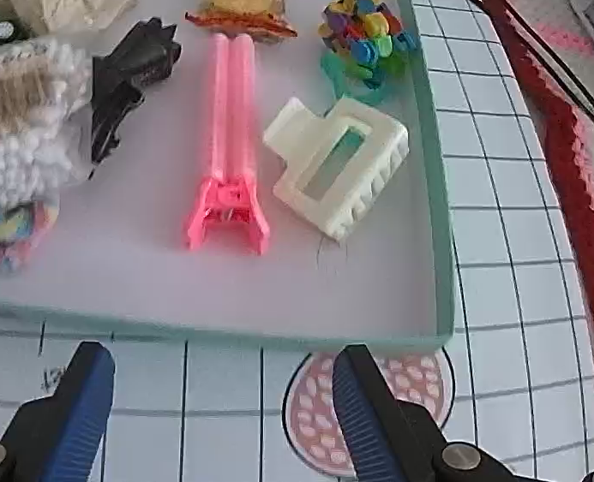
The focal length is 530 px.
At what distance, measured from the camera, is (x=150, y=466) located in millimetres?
178

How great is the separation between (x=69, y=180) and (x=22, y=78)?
0.155 ft

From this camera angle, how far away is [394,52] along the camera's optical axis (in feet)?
0.825

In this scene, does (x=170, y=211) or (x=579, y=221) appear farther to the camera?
(x=579, y=221)

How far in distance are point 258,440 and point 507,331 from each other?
0.118m

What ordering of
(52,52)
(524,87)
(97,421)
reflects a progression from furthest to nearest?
(524,87), (52,52), (97,421)

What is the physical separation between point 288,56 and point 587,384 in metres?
0.223

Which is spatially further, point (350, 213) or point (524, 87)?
point (524, 87)

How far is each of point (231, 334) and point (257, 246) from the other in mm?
47

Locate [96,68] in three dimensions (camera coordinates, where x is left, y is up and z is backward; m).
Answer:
(0.089, 0.078, -0.215)

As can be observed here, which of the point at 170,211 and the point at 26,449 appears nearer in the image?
the point at 26,449

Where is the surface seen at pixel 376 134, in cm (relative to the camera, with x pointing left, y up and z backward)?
(-3.1, 4.0, -19.8)

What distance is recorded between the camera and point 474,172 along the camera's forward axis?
0.255 metres

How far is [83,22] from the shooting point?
0.795ft

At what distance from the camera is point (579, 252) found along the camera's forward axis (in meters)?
0.247

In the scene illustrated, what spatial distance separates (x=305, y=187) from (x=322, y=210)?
15 mm

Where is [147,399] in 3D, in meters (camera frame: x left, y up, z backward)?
(0.055, -0.061, -0.188)

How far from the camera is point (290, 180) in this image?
212 millimetres

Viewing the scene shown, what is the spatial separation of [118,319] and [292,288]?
0.238 ft

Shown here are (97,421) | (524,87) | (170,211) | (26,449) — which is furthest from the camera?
(524,87)

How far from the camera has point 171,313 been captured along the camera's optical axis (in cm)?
20.2

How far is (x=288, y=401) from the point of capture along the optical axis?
0.644 ft

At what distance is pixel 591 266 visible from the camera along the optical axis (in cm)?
24.3
